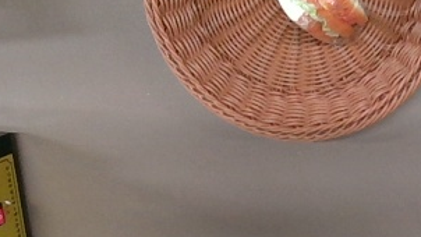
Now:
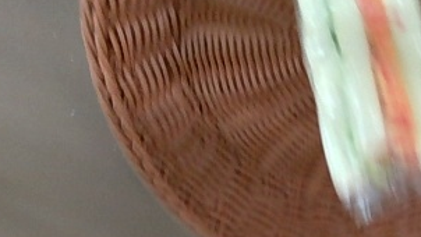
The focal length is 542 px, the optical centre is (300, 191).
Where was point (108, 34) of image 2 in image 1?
[161, 19]
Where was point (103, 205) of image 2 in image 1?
[178, 153]
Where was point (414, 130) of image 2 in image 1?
out of view
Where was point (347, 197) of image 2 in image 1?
[298, 23]
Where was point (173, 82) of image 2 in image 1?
[203, 45]
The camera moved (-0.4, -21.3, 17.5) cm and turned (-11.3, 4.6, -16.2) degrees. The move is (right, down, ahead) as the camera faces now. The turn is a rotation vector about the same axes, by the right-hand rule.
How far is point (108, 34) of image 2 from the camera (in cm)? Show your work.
Match in image 1: (161, 19)
Lens distortion: small
With the camera's turn undone = (161, 19) rotated by (11.3, -4.6, 16.2) degrees = (175, -156)
Disparity in y = -156 - 34 = -190 px
Pixels from centre = -156 - 191 = -347 px
Depth = (focal length · move down - pixels from centre · move ahead) / disparity = (542 · (-21.3) - (-347) · 17.5) / (-190) = (-11544.6 - (-6072.5)) / (-190) = -5472.1 / (-190) = 28.8 cm
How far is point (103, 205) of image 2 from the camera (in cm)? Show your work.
Match in image 1: (178, 153)
Lens distortion: small
With the camera's turn undone = (178, 153) rotated by (11.3, -4.6, 16.2) degrees = (158, 0)
Disparity in y = 0 - 205 = -205 px
Pixels from centre = 0 - 191 = -191 px
Depth = (focal length · move down - pixels from centre · move ahead) / disparity = (542 · (-21.3) - (-191) · 17.5) / (-205) = (-11544.6 - (-3342.5)) / (-205) = -8202.1 / (-205) = 40.0 cm
